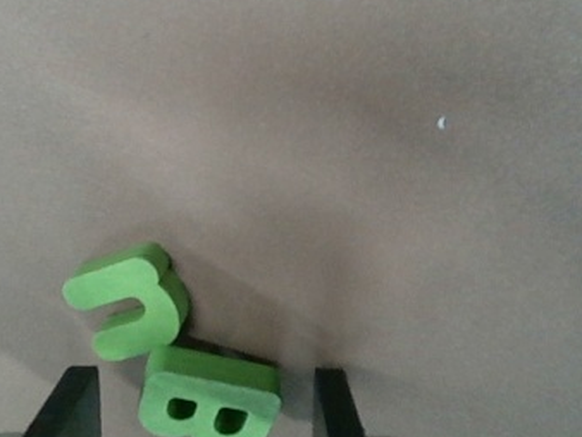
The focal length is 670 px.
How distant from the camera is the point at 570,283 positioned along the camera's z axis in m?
0.15

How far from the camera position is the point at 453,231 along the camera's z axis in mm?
144

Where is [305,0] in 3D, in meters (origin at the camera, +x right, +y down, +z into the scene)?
(0.003, -0.042, 0.127)

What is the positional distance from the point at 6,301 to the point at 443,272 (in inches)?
4.14

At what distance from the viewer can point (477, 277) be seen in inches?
5.83

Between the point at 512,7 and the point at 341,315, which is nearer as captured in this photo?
the point at 512,7

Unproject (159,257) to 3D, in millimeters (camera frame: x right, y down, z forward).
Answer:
(-30, 9, 149)

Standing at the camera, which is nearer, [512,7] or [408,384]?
[512,7]

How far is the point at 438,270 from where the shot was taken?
0.15 m

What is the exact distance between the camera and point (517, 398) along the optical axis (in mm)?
160

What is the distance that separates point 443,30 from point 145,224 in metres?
0.08

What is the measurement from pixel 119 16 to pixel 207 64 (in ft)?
0.07

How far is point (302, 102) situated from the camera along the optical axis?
136 mm

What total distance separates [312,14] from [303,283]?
60 millimetres

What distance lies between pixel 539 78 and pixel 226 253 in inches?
2.94

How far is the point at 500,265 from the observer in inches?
5.77

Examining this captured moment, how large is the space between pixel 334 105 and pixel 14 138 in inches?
2.81

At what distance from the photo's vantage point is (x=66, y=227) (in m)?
0.15

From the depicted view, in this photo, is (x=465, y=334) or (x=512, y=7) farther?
(x=465, y=334)

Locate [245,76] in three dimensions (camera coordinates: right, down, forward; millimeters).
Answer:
(-9, -29, 134)

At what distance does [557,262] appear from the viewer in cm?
14.5
